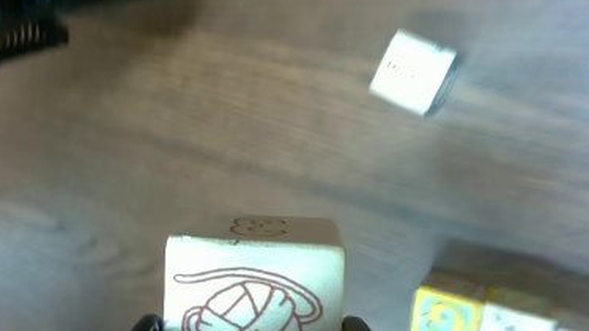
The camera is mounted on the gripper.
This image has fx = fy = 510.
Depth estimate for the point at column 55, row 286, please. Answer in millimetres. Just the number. 411
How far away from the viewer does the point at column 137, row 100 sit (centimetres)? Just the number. 35.6
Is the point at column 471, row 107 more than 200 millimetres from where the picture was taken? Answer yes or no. Yes.
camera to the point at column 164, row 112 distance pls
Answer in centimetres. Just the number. 34.8
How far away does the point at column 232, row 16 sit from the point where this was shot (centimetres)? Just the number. 31.8
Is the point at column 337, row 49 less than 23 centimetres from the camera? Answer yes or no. No.
